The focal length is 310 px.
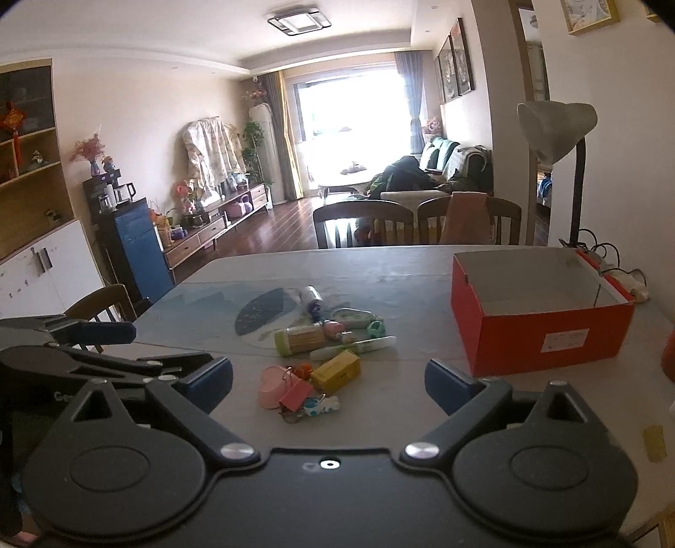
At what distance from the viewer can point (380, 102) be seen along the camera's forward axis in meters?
3.635

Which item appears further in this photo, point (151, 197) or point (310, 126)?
point (310, 126)

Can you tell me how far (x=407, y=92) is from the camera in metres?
3.400

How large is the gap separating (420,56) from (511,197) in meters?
2.640

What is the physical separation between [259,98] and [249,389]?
4360mm

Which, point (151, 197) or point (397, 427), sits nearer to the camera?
point (397, 427)

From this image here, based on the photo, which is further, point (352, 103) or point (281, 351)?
point (352, 103)

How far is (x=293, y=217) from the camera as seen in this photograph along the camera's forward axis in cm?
390.2

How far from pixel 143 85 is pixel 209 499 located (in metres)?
3.356

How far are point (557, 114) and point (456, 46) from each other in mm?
2362

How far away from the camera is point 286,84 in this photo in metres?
3.768

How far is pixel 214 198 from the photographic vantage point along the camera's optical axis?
3.218 metres

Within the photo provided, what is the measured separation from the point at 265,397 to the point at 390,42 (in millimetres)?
4075

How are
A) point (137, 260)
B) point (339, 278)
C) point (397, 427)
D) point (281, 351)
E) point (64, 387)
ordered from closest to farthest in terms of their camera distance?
point (64, 387)
point (397, 427)
point (281, 351)
point (339, 278)
point (137, 260)

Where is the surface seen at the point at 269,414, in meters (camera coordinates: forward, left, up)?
(0.396, 0.078, -0.167)

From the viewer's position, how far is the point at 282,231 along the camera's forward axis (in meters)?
3.567

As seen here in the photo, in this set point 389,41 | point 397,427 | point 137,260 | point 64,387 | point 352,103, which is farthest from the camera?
point 352,103

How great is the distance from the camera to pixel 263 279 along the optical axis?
0.767 metres

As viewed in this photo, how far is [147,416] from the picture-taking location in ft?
0.251

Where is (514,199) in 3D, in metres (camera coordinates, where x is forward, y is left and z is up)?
(1.813, -1.260, 0.610)

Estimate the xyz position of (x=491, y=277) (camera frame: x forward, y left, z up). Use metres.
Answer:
(0.510, -0.290, 0.022)

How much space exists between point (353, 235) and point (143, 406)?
1.287 metres

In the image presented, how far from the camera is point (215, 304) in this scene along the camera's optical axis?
2.264 feet
